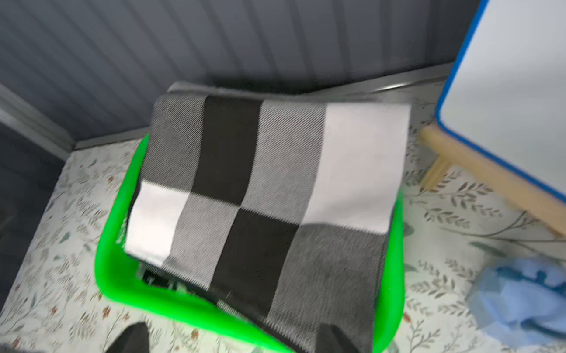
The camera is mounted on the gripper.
point (426,157) vs point (319,338), which is further away
Answer in a sentence.
In terms of distance to the camera, between point (426,157) and point (319,338) the larger belongs to point (426,157).
Out of point (493,167) and point (226,104), which one is the farther away? Answer in a sentence.
Of the two, point (493,167) and point (226,104), the farther is point (226,104).
Work out how far point (323,164) is from the camera's viewpoint. Report lengths in millimeters. No need to be exact. Answer in a sentence.
The distance between the lens and point (323,164) is 316 mm.
Could you work out the distance between point (370,288) and point (426,157)? Report lengths in millimeters. No need to be exact. Answer in a sentence.
Measured point to point, point (370,288) and point (426,157) are 217 mm apart.
From where this photo was taken, how far away is point (370,288)? Report lengths in millimeters. No need to be exact. Answer in a sentence.
The camera is separated from point (370,288) by 260 mm.
At what distance from the camera does point (151,214) appear? Report lengths in millimeters. No need to be exact. Answer in a sentence.
The estimated depth of point (151,214) from the camera is 361 mm.
